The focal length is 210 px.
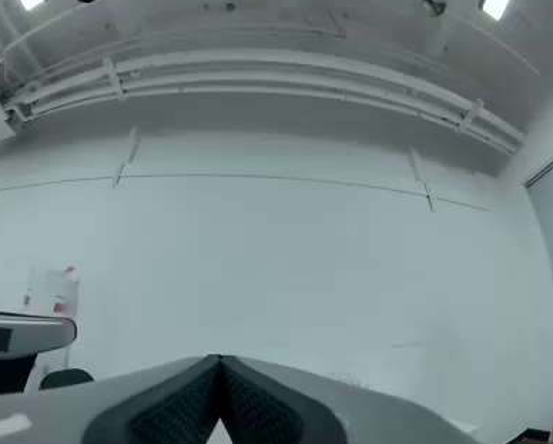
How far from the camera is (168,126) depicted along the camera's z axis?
1.630 meters

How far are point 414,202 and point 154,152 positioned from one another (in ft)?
6.535

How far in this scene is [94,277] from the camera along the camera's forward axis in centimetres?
97.5

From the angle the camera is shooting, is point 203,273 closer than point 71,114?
Yes

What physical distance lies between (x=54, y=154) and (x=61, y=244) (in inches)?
43.10

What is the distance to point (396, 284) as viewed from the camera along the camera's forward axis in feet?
4.116

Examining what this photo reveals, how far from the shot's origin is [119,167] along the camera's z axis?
4.432 feet

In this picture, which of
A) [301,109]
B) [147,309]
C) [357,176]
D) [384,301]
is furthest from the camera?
[301,109]

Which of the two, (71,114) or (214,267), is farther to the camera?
(71,114)

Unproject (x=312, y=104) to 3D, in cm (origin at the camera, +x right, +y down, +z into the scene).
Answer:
(36.4, -107.2, 195.3)

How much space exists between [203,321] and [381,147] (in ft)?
6.261

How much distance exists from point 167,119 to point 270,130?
2.940 feet

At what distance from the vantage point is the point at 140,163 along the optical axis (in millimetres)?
1413

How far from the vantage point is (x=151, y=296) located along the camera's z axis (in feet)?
3.281

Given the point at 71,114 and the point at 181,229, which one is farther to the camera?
the point at 71,114

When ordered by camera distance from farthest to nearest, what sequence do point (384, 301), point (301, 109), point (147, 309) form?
point (301, 109) > point (384, 301) > point (147, 309)

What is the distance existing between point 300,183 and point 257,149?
42.8 cm

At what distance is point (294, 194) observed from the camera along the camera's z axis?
1.432 metres

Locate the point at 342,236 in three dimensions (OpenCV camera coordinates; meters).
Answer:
(0.408, 0.082, 1.347)

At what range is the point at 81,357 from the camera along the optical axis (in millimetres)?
746

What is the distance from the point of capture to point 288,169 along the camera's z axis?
1526 mm

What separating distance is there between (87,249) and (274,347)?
51.88 inches

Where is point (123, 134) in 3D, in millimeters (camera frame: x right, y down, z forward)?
(-1277, -816, 1534)
